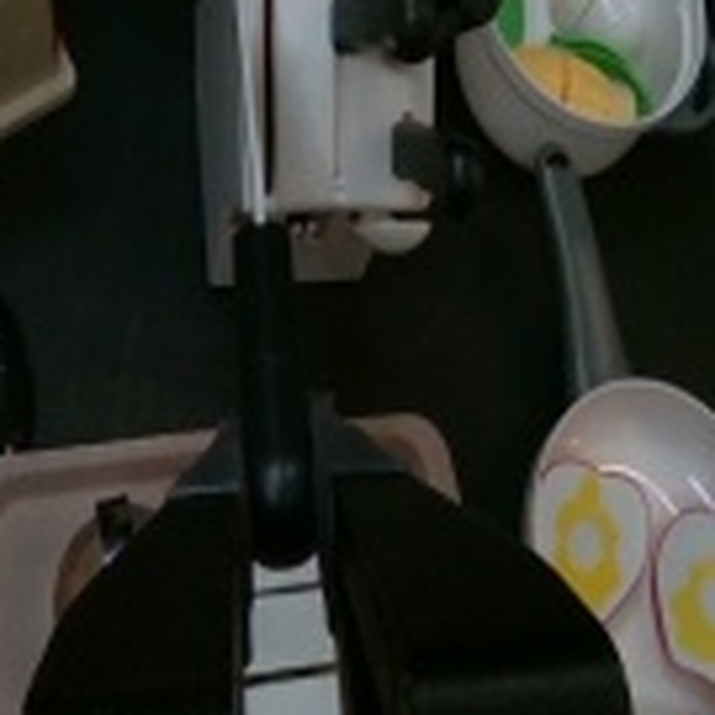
Q: Report the depth value at the spot at (x=643, y=55). Use cm.
A: approx. 42.8 cm
Q: Along the viewing direction, how far away is the spot at (x=182, y=346)? Use cm.
A: approx. 37.0 cm
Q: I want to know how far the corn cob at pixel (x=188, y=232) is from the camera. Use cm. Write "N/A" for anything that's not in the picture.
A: N/A
